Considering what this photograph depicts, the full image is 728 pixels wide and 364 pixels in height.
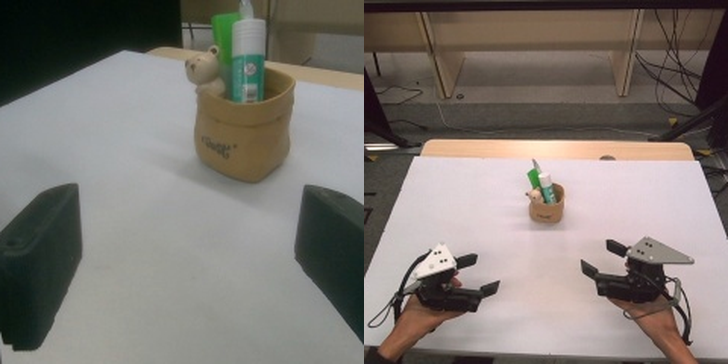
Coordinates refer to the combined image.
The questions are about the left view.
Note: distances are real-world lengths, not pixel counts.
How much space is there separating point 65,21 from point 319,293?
3.357 ft

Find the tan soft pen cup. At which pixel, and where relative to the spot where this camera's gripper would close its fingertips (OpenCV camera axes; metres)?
[245, 129], offset (0.047, -0.047, 0.147)

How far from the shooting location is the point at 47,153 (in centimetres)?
36.8

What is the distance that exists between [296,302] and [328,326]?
0.021 metres

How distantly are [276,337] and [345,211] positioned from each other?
13.5 centimetres

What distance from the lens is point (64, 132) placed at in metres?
0.402

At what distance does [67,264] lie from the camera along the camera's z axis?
82mm

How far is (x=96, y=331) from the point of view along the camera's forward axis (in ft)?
0.659

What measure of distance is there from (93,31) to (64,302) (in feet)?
3.365

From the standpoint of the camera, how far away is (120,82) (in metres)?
0.508

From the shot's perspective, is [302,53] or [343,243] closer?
[343,243]

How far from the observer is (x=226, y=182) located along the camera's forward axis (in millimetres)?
299

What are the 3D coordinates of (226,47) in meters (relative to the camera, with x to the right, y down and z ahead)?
(0.037, -0.113, 0.280)

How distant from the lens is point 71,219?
8.4 cm

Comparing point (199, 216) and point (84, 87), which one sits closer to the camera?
point (199, 216)

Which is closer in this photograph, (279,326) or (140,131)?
(279,326)

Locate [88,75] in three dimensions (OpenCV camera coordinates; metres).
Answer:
(-0.158, -0.181, 0.546)

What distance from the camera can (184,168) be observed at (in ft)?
1.053
